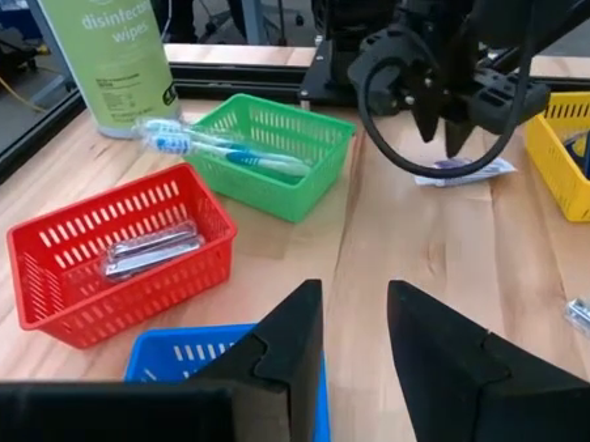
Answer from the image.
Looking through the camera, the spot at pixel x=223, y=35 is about 2695 millimetres away.
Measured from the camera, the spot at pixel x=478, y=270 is 345 millimetres away.
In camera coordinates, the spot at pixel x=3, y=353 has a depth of 325 millimetres.
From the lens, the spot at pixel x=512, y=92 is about 299 millimetres away.
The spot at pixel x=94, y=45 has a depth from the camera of 455 millimetres.
